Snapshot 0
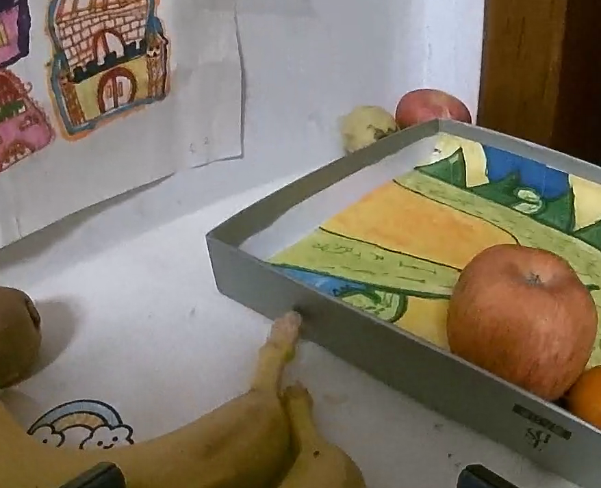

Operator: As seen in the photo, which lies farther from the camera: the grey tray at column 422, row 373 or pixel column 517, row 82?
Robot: Pixel column 517, row 82.
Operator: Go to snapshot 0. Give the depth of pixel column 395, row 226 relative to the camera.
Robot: ~33 centimeters.
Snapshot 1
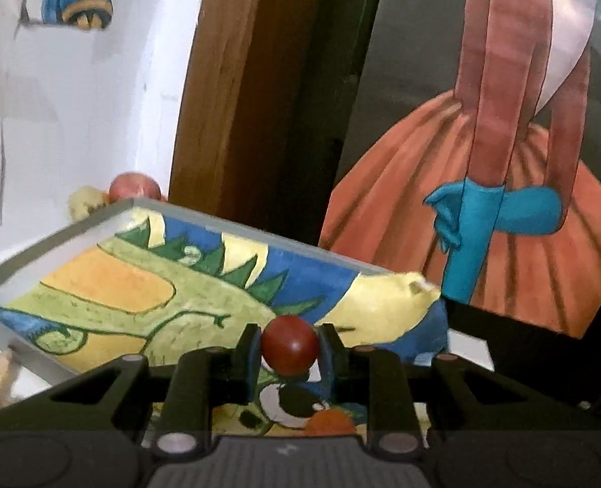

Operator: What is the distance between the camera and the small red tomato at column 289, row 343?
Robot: ~14 centimeters.
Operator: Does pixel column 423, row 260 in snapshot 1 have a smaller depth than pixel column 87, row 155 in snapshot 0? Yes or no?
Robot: No.
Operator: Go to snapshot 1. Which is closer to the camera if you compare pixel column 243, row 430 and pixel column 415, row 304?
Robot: Pixel column 243, row 430.
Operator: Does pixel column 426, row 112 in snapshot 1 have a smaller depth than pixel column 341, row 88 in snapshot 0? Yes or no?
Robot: No.
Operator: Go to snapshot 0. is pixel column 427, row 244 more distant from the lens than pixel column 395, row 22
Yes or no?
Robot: No.
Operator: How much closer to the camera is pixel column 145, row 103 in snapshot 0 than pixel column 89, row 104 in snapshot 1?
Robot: 6 centimeters.
